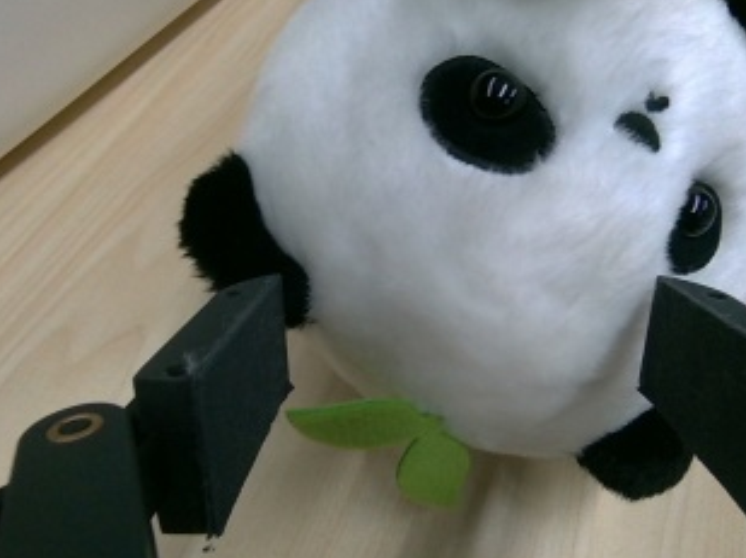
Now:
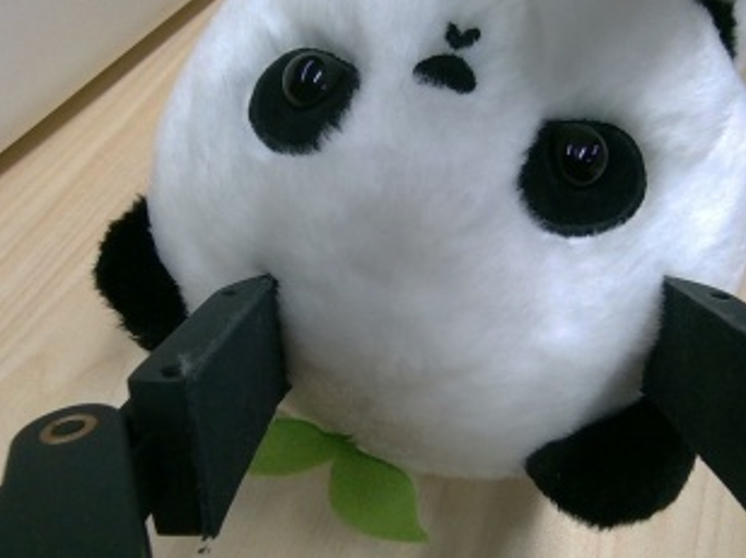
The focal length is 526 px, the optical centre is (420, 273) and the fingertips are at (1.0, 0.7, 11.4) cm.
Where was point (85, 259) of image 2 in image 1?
[105, 241]
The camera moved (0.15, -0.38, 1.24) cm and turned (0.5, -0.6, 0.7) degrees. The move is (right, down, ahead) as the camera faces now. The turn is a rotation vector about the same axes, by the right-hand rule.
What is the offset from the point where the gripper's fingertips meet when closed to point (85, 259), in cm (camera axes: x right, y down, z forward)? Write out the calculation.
Same point in image 1: (105, 241)
Lens distortion: small
Corrected for the turn = (105, 241) rotated by (-0.5, 0.6, -0.7) degrees = (112, 250)
Shift in x = 112 - 85 = 27 px
Pixels from centre = 112 - 420 = -308 px
Depth = (focal length · move right - pixels from centre · move ahead) / shift = (526 · 0.15 - (-308) · 1.24) / 27 = (78.9 - (-381.92)) / 27 = 460.82 / 27 = 17.1 cm
Right of the camera = (x - centre x) · depth / focal length = (85 - 420) · 17.1 / 526 = -10.9 cm
Down from the camera = (y - centre y) · depth / focal length = (259 - 273) · 17.1 / 526 = -0.5 cm
Offset = (right, down, depth) - fingertips = (-10.9, -0.5, 17.1) - (1.0, 0.7, 11.4) = (-11.9, -1.2, 5.7) cm
Between the fingers? no
